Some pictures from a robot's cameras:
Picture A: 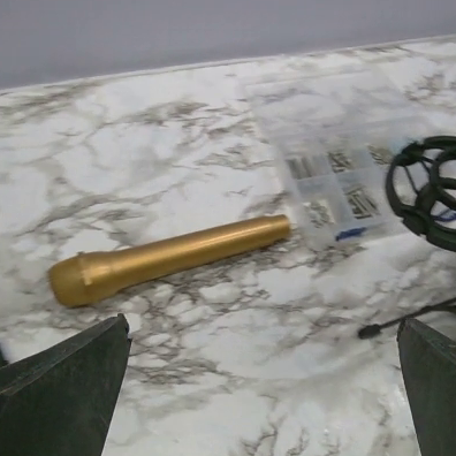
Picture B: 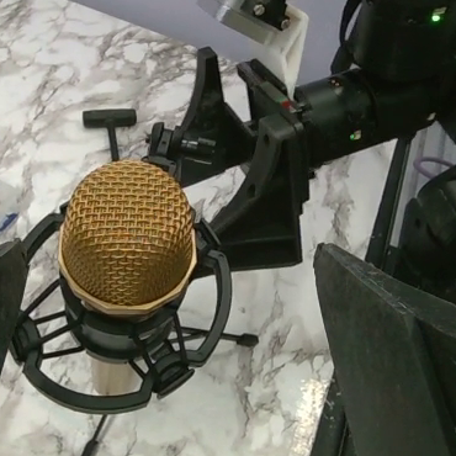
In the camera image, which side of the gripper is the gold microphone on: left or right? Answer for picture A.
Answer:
left
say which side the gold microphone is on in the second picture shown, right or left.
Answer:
left
